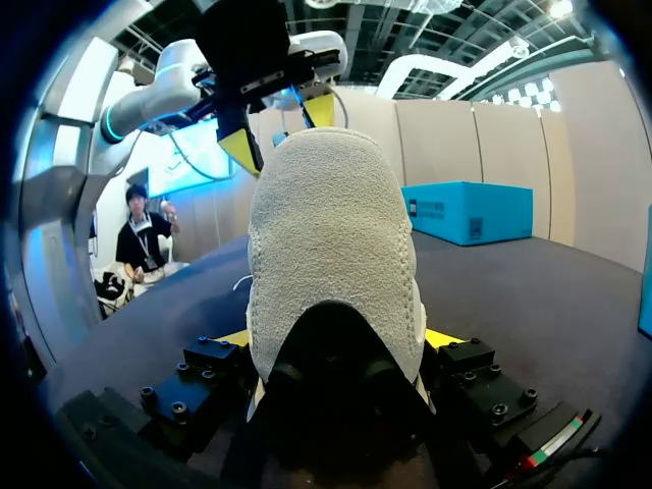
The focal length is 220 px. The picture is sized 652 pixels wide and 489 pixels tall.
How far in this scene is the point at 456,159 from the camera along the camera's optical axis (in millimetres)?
1671

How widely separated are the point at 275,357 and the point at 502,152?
2353 mm

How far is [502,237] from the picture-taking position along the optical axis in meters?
0.423

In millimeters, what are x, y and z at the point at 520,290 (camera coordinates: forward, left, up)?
(193, -223, -50)

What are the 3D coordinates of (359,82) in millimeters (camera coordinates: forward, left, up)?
(3374, -387, 3441)

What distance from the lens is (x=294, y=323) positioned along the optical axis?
69 mm

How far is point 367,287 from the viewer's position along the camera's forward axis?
73 mm

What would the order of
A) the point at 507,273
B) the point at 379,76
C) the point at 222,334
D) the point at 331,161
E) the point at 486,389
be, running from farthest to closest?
1. the point at 379,76
2. the point at 507,273
3. the point at 222,334
4. the point at 331,161
5. the point at 486,389

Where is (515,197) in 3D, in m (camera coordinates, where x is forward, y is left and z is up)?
(0.403, -0.453, 0.138)

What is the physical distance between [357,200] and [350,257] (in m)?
0.022

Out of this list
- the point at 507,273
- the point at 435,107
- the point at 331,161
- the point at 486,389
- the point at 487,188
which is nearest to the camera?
the point at 486,389

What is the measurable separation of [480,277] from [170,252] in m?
2.174

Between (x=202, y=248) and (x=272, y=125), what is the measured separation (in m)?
1.367

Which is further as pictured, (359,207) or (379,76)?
(379,76)

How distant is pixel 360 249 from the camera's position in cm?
7.6

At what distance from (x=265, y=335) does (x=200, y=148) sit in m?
2.217

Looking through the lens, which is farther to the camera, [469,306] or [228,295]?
[228,295]

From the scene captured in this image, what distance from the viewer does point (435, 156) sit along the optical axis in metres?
1.719

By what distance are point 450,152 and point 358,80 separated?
122.98 inches

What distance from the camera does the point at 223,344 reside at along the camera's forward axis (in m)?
0.075

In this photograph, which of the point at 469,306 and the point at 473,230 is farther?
the point at 473,230

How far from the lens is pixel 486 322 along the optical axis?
156 mm

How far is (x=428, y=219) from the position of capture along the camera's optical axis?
1.815 feet
